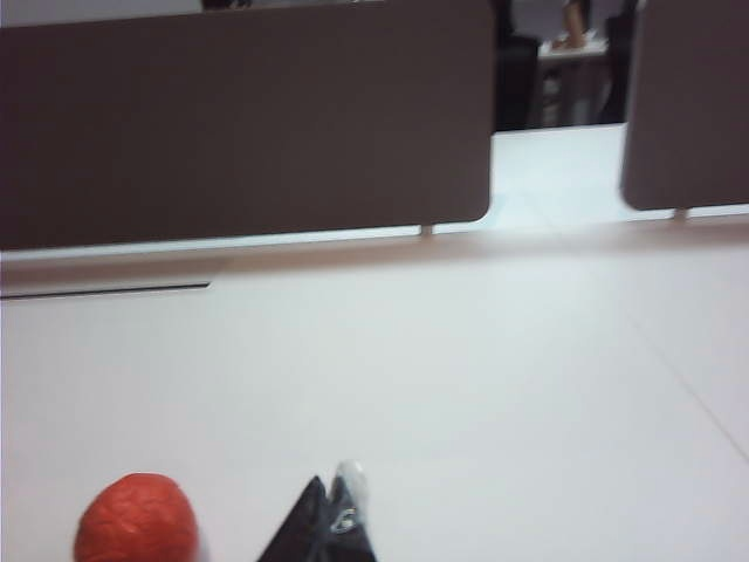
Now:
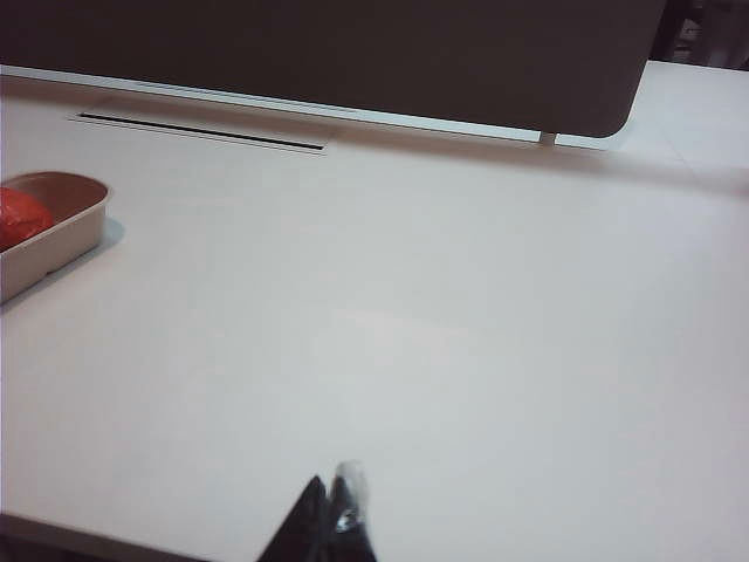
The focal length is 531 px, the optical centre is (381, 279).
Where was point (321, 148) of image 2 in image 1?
[207, 285]
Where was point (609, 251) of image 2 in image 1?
[494, 335]
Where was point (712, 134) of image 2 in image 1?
[573, 193]
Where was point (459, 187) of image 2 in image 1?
[349, 298]
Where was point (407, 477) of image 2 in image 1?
out of view
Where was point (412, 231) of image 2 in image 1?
[305, 357]
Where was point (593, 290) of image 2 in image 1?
[485, 382]
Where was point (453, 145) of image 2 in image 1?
[340, 254]
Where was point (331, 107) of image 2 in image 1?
[220, 238]
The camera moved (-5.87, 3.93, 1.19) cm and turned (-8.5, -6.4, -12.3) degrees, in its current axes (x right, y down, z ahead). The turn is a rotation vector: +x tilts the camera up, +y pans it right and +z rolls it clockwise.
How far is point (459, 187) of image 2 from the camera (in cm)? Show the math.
Same point in image 1: (349, 298)
Lens distortion: small
With the camera's turn undone = (349, 298) rotated by (8.5, 6.4, 12.3) degrees = (413, 219)
Disparity in x = 413 - 459 = -46 px
Pixels from centre = 413 - 381 = 32 px
Depth = (focal length × move right - pixels from centre × move ahead) / disparity = (531 × (-5.87) - 32 × 1.19) / (-46) = (-3116.97 - 38.08) / (-46) = -3155.05 / (-46) = 68.6 cm
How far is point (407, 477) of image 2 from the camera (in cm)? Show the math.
Same point in image 1: out of view, so can't triangulate
Estimated depth ≈ 32.9 cm
